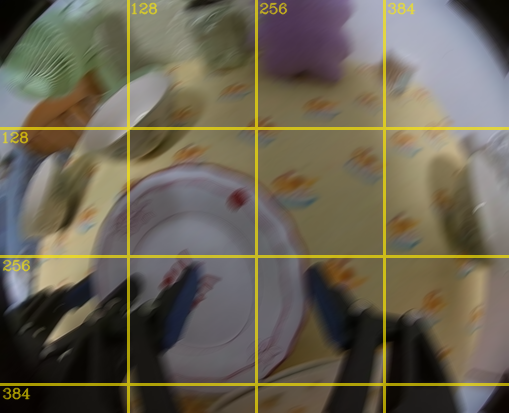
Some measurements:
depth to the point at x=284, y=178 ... 0.175 m
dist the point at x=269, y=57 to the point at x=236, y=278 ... 0.273 m
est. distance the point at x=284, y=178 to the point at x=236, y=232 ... 0.068 m
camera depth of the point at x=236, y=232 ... 0.148 m
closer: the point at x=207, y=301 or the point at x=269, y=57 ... the point at x=207, y=301
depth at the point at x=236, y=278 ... 0.144 m
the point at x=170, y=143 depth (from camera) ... 0.208 m
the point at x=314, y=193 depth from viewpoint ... 0.167 m
